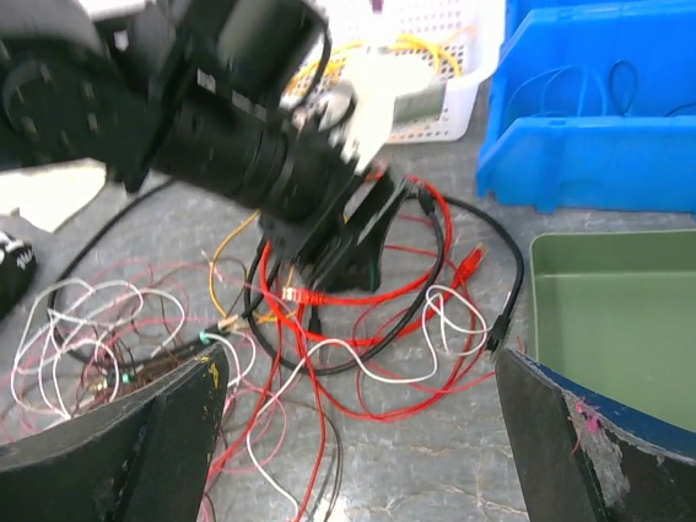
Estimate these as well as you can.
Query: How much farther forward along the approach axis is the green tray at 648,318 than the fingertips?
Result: Around 6.2 in to go.
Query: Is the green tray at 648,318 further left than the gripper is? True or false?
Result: False
